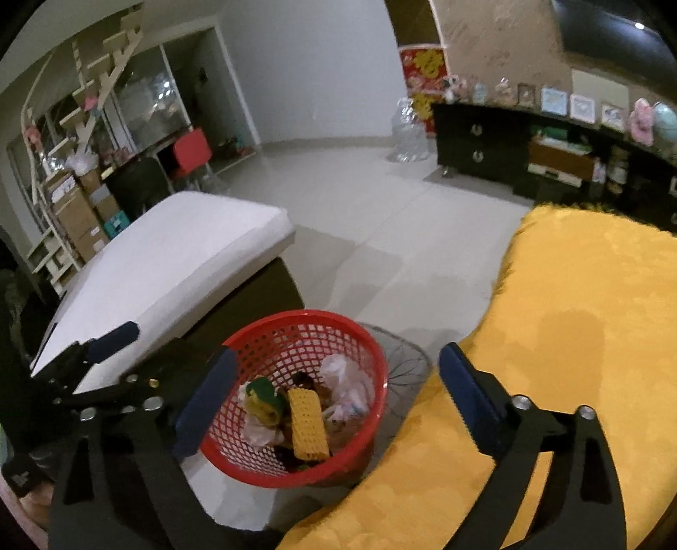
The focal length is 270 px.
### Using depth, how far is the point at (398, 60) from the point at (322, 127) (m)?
1.154 m.

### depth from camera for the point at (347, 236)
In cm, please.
116.3 cm.

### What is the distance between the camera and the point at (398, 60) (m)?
1.391 m.

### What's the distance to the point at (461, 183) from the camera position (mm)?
1267 mm.

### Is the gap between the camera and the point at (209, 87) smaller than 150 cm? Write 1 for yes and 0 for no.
0

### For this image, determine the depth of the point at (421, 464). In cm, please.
16.6 cm.

